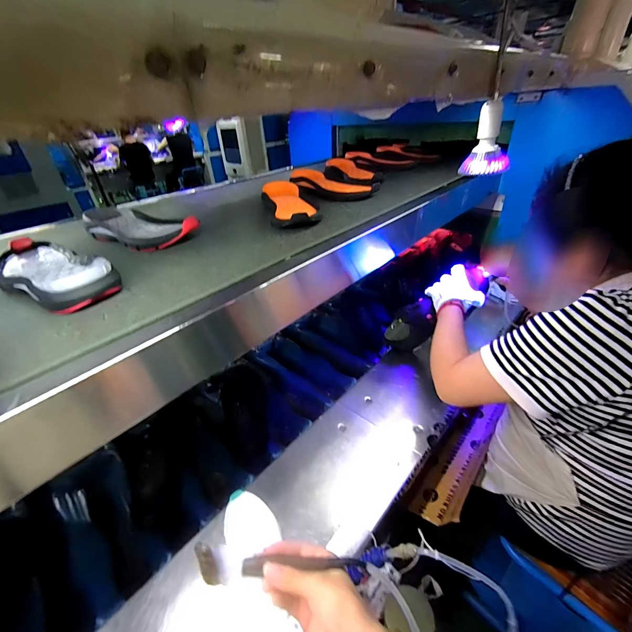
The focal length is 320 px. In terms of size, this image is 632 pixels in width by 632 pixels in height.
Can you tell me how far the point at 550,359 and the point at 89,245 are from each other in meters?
0.89

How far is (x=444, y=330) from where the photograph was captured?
2.222 feet

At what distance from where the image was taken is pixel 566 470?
53.7 cm

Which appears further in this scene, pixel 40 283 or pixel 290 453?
pixel 290 453

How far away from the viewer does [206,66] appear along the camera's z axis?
0.22 metres

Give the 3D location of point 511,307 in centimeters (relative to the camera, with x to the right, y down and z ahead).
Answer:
(65.7, -2.9, 106.1)

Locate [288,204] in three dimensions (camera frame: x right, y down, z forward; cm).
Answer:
(-6.6, -27.2, 77.1)

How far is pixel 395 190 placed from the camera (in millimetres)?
887

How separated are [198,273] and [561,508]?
0.77 metres

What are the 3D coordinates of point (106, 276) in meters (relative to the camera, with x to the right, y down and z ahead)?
(-0.310, -0.058, 0.467)

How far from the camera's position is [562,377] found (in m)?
0.47

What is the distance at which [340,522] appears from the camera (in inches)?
22.87

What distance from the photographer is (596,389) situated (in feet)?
1.46

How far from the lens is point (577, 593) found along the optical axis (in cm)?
63.7

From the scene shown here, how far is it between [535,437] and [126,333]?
2.267ft

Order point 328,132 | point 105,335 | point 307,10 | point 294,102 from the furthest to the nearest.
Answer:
point 328,132, point 307,10, point 105,335, point 294,102

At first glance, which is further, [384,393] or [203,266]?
[384,393]

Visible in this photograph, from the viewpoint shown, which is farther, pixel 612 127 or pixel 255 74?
pixel 612 127

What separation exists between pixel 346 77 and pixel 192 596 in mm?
729

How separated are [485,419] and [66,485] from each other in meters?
1.03

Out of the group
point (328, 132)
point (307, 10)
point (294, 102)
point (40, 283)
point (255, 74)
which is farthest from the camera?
point (328, 132)

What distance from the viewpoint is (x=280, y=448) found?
0.77 metres

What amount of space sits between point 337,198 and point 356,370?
50.6 centimetres
